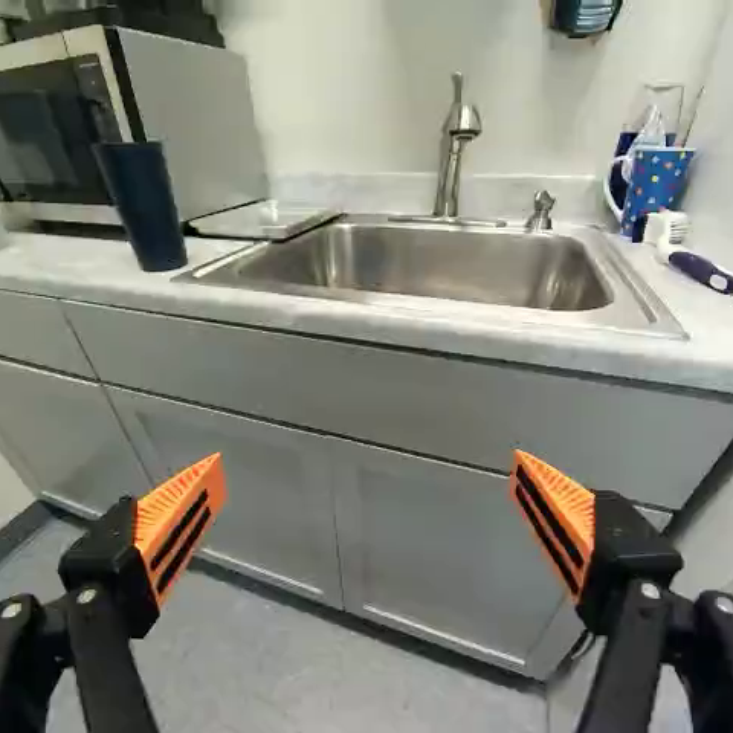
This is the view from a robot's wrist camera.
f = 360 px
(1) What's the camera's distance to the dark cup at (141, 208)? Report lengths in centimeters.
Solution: 50.2 centimeters.
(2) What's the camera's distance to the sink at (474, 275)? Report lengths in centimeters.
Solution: 79.3 centimeters.
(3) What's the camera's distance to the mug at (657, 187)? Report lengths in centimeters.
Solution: 60.7 centimeters.
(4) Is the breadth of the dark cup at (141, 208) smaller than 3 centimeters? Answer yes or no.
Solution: No.
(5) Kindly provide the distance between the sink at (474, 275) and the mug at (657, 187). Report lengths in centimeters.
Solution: 33.5 centimeters.
